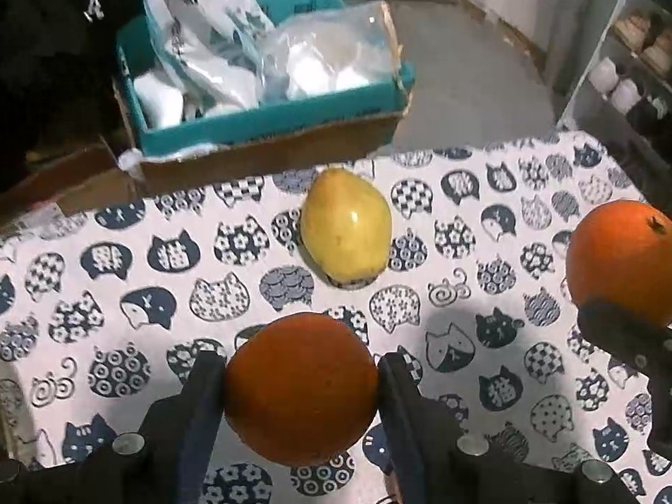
Question: Give me the width of the yellow pear, please.
Answer: Around 6.6 centimetres.

Question: Please determine how far apart the teal box @ [266, 120] and the yellow pear @ [347, 226] are.
Answer: Around 23.2 centimetres.

Question: Find the depth of the teal box.
Answer: Around 46.7 centimetres.

Question: Which of the table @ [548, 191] or the yellow pear is the shorter distance from the camera?
Answer: The yellow pear.

